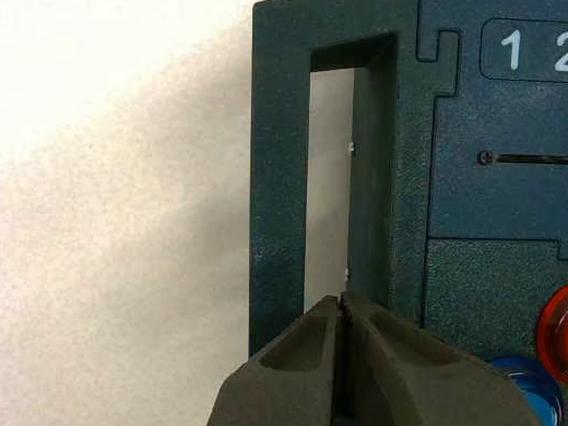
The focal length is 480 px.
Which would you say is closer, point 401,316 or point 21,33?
point 401,316

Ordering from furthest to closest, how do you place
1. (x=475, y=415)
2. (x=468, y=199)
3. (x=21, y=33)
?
(x=21, y=33)
(x=468, y=199)
(x=475, y=415)

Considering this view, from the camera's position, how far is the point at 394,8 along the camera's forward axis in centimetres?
10.6

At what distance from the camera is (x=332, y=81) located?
18.9 cm

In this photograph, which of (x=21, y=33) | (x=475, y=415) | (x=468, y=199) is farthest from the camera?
(x=21, y=33)

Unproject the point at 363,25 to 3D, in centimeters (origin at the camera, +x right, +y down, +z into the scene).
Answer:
(1.8, -4.2, 10.7)

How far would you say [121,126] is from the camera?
19.2 centimetres

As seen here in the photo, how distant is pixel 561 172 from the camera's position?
0.112 metres

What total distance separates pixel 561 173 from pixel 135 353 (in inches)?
6.86

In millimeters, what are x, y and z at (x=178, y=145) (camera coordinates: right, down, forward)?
(-42, -27, 193)

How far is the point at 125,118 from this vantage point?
0.191 meters

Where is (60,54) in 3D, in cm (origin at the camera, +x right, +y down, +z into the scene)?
(-8.5, -6.1, 18.8)

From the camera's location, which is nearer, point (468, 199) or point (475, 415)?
point (475, 415)

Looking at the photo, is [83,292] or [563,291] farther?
[83,292]

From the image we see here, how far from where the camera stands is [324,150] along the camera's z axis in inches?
7.58

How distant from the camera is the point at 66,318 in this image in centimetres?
20.1

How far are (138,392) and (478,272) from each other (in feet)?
0.515

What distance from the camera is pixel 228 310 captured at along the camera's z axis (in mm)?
202

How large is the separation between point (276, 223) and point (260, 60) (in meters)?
0.038

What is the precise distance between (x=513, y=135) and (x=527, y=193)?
0.048ft

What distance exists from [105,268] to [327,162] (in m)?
0.101

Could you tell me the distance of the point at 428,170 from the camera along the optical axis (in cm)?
11.2

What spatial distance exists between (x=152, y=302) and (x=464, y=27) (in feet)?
0.513
